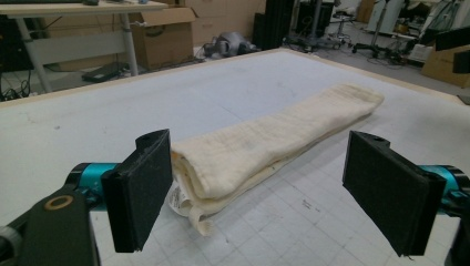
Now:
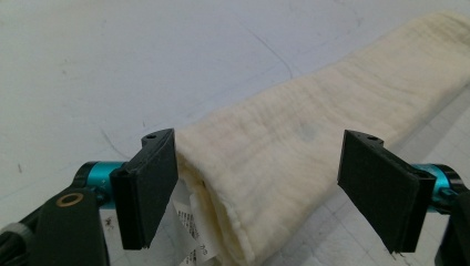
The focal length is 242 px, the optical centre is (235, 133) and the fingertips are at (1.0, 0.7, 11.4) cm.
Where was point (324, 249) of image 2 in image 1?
[262, 205]
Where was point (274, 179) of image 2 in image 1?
[227, 166]
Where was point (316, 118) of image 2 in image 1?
[255, 139]
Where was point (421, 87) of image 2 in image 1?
[320, 117]
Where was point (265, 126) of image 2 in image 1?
[222, 143]
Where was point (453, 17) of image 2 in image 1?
[347, 84]
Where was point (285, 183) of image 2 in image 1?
[233, 167]
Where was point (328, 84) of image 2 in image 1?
[263, 122]
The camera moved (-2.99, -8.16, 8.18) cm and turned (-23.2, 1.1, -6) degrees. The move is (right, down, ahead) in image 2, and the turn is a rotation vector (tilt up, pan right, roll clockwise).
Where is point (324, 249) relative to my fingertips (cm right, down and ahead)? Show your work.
In image 1: (262, 205)
Lens distortion: small
Corrected for the turn = (262, 205) rotated by (23.2, -1.1, 6) degrees = (254, 107)
Shift in y = 107 - 249 = -142 px
Pixels from centre = 107 - 133 = -26 px
Depth = (focal length * move down - pixels from centre * move ahead) / shift = (242 * (-8.16) - (-26) * 8.18) / (-142) = (-1974.72 - (-212.68)) / (-142) = -1762.04 / (-142) = 12.4 cm
Right of the camera: about 4.6 cm
Down from the camera: about 6.1 cm
Offset = (right, down, depth) - fingertips = (4.6, 6.1, 12.4) - (1.0, 0.7, 11.4) = (3.6, 5.4, 1.0) cm
Between the fingers? no
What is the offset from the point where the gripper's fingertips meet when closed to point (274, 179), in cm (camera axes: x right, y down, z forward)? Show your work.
In image 1: (227, 166)
Lens distortion: small
Corrected for the turn = (227, 166) rotated by (23.2, -1.1, 6) degrees = (224, 65)
Shift in y = 65 - 179 = -114 px
Pixels from centre = 65 - 133 = -68 px
Depth = (focal length * move down - pixels from centre * move ahead) / shift = (242 * (-8.16) - (-68) * 8.18) / (-114) = (-1974.72 - (-556.24)) / (-114) = -1418.48 / (-114) = 12.4 cm
Right of the camera = (x - centre x) * depth / focal length = (274 - 235) * 12.4 / 242 = 2.0 cm
Down from the camera = (y - centre y) * depth / focal length = (179 - 133) * 12.4 / 242 = 2.4 cm
Offset = (right, down, depth) - fingertips = (2.0, 2.4, 12.4) - (1.0, 0.7, 11.4) = (1.0, 1.7, 1.0) cm
Between the fingers? no
